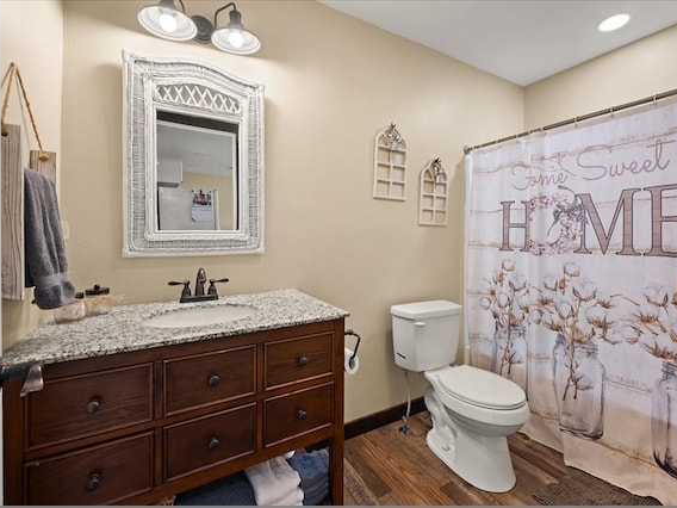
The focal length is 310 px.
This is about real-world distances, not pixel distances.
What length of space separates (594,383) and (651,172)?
1.10 m

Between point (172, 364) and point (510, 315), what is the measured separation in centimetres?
197

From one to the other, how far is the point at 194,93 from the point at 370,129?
1.00 metres

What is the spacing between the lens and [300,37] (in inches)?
68.6

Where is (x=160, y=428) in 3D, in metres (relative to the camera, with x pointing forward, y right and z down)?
(1.02, -0.57, 0.56)

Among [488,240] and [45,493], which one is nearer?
[45,493]

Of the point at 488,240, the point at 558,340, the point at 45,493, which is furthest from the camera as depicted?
the point at 488,240

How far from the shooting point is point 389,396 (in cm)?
211

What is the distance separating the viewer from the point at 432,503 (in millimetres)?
1469

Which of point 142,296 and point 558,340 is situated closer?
point 142,296

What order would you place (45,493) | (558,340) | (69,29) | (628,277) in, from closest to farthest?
(45,493), (69,29), (628,277), (558,340)

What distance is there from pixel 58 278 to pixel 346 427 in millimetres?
1636

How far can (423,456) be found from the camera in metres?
1.78

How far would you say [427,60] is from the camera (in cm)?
217

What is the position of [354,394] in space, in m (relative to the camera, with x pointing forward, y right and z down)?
(1.98, 0.10, 0.88)

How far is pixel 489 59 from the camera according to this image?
89.6 inches

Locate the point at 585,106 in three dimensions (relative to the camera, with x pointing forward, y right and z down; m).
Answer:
(2.30, 1.84, -1.09)

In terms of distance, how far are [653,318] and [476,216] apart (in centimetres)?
112

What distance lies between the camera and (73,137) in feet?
4.28

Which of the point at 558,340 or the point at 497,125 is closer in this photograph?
the point at 558,340

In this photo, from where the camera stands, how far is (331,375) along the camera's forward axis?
1.34 metres

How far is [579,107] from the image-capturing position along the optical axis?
7.65 feet

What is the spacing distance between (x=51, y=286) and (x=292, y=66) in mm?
1490
